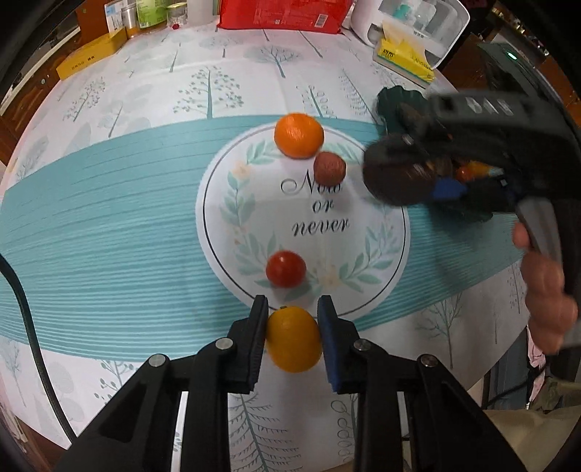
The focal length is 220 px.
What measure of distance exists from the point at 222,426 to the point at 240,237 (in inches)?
5.45

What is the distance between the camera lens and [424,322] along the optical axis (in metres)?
0.178

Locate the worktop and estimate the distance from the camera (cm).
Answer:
(145,181), 16.6 cm

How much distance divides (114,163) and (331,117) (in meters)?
0.248

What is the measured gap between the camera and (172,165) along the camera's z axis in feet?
0.576

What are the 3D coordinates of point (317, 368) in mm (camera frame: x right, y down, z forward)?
(22, 94, 152)

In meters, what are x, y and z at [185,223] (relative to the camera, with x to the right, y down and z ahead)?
(-0.083, -0.018, 0.164)

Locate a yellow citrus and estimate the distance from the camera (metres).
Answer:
(293,340), 0.102 metres

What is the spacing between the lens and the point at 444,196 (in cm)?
14.8

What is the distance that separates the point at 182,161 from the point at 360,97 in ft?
0.837

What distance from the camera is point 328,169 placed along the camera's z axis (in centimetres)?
17.8

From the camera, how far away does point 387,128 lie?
0.691 ft

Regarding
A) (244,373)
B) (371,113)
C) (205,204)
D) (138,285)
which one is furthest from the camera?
(371,113)

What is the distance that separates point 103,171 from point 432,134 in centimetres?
27.3

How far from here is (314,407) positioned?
14.1cm

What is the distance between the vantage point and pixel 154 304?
142 millimetres

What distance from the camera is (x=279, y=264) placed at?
0.148 meters

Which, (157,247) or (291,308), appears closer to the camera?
(291,308)

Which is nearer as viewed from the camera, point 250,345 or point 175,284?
point 250,345
